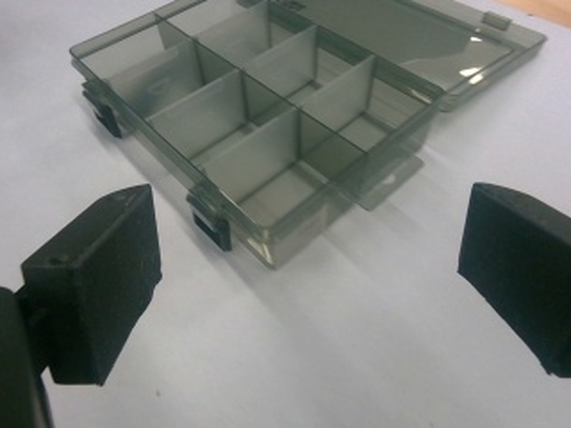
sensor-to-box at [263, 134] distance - 20 centimetres
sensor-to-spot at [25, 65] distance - 31 centimetres
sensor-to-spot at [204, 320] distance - 18 centimetres
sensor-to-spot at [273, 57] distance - 24 centimetres
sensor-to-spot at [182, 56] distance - 25 centimetres
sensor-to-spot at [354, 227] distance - 21 centimetres
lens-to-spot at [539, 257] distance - 8 centimetres
